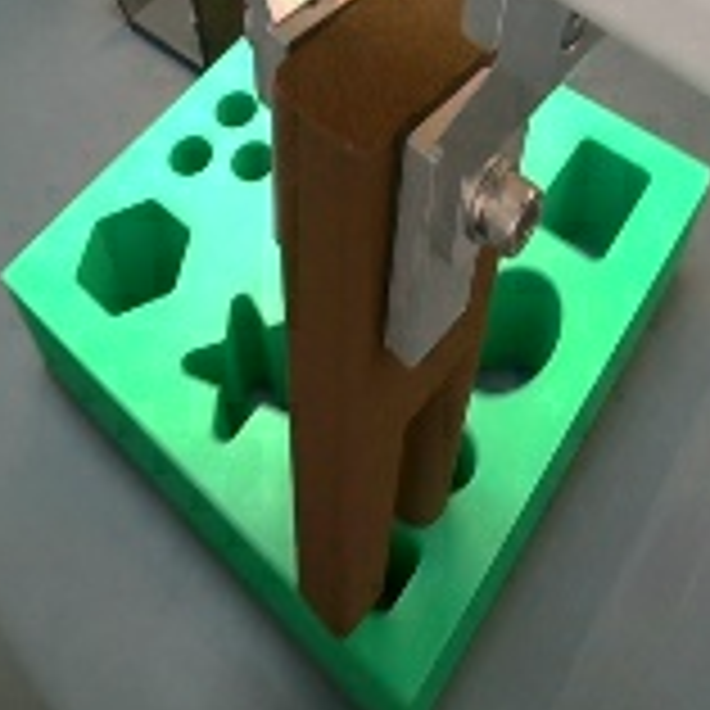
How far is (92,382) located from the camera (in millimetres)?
298

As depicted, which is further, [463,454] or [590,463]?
[590,463]

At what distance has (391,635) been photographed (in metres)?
0.234

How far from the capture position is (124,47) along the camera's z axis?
1.546 feet

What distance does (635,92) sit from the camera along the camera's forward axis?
1.409 ft

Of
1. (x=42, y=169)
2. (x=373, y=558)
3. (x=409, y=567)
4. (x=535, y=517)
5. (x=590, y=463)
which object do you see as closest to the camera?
(x=373, y=558)

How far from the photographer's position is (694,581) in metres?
0.292

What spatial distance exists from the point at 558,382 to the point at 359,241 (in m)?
0.174

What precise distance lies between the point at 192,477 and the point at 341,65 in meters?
0.169

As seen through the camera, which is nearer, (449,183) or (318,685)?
(449,183)

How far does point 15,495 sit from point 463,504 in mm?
206

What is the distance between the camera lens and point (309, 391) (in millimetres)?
158

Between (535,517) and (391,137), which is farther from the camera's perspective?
(535,517)

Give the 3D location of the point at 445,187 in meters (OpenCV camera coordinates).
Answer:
(0.014, -0.019, 0.111)

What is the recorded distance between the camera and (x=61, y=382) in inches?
13.68

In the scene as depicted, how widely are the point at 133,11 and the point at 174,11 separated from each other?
0.090 feet

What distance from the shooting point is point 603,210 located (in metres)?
0.356

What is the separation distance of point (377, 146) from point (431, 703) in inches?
7.68

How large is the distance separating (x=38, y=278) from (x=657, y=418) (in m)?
0.284

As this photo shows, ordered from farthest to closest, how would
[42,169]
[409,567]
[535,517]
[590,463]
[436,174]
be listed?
[42,169] > [590,463] > [535,517] > [409,567] > [436,174]

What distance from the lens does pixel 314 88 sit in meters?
0.119

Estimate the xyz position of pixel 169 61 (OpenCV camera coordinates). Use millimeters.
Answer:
(-121, -143, 462)

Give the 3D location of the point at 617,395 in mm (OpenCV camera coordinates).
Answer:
(121, 14, 334)
